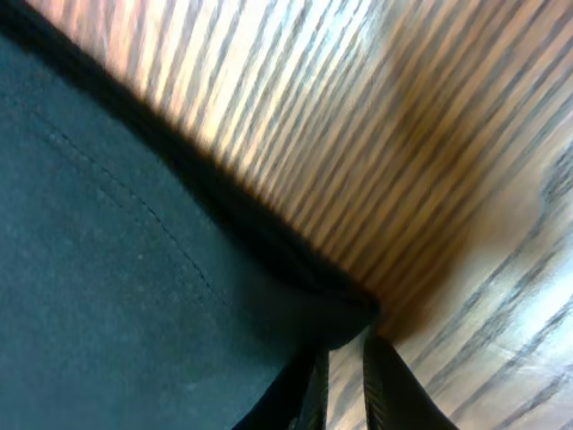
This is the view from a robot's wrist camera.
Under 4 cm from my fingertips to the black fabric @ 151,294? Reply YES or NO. NO
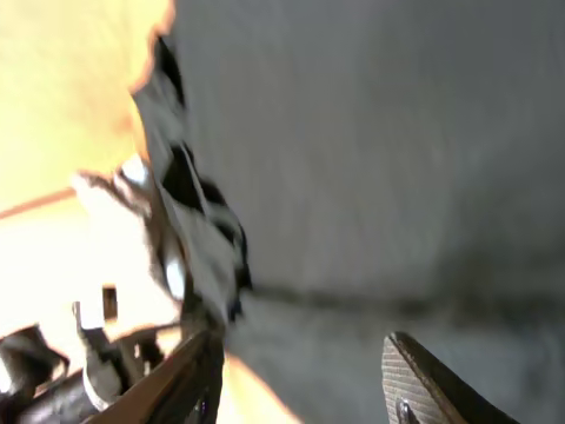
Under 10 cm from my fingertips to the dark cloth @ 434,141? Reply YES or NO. YES
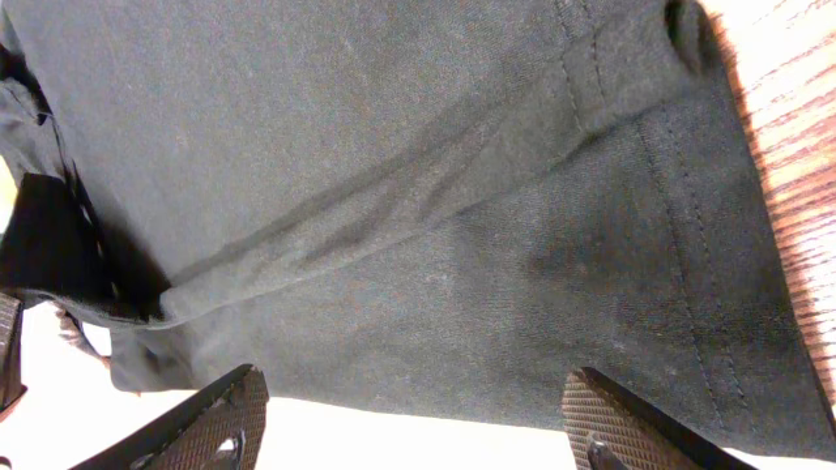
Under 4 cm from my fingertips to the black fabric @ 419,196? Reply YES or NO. NO
